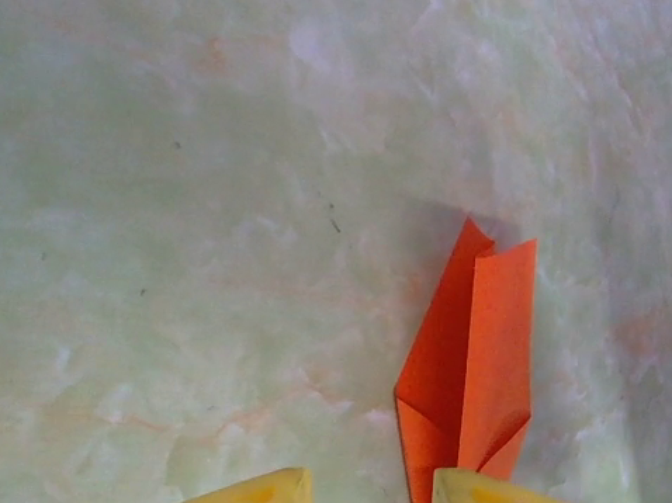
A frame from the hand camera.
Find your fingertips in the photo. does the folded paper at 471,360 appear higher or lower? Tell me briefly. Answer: The folded paper at 471,360 is higher in the photo.
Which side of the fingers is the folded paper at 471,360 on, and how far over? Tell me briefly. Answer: 1.8 inches right, approximately.
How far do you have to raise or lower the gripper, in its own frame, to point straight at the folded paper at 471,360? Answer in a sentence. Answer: Move the gripper 3.1 inches down.
